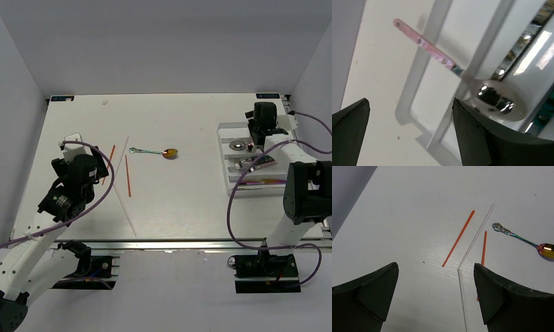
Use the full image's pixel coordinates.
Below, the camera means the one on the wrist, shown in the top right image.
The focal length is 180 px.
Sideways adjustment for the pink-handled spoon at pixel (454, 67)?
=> right: 5.2 centimeters
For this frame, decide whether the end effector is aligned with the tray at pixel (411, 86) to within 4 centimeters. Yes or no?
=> no
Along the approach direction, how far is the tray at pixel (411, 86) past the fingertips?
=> around 10.0 centimeters
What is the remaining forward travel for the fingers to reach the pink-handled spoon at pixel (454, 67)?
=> around 7.8 centimeters
